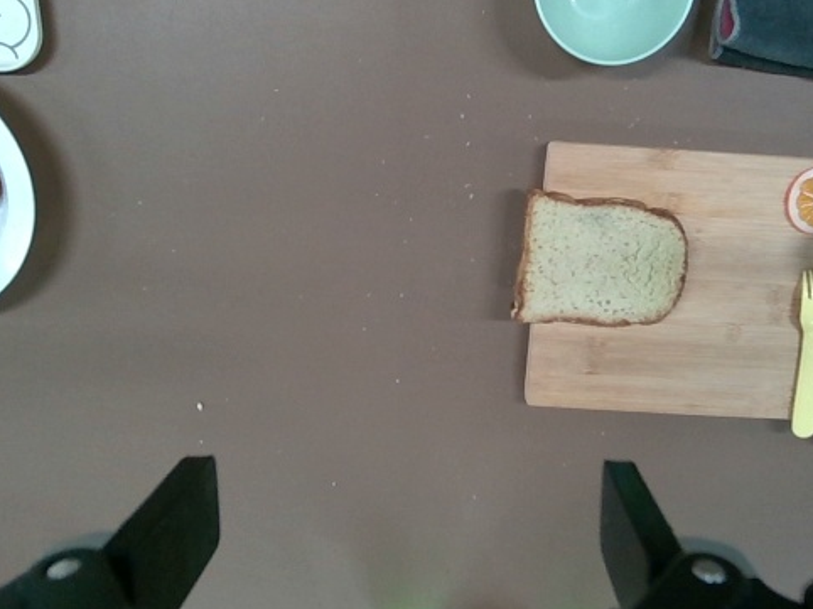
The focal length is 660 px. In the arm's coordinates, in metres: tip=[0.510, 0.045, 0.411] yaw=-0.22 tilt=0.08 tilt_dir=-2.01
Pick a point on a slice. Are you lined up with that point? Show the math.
Slice: at (603, 262)
Where the gripper would land: (450, 214)
Offset right in the picture ≈ 0.129 m
Offset up in the picture ≈ -0.039 m
Picture right, in the arm's axes = (cos(yaw), sin(yaw)) = (cos(-0.22), sin(-0.22)) = (0.976, -0.218)
Picture up, in the arm's axes = (-sin(yaw), cos(yaw)) = (0.218, 0.976)
Move = offset right × picture right + offset up × picture up = 0.129 × (0.976, -0.218) + (-0.039) × (0.218, 0.976) = (0.117, -0.066) m
Goal = tip + move = (0.510, 0.045) + (0.117, -0.066) = (0.627, -0.021) m
Distance to move = √(0.117² + (-0.066)²) = 0.134 m
Lined up (within 0.02 m)? 0.134 ≥ 0.02, so no
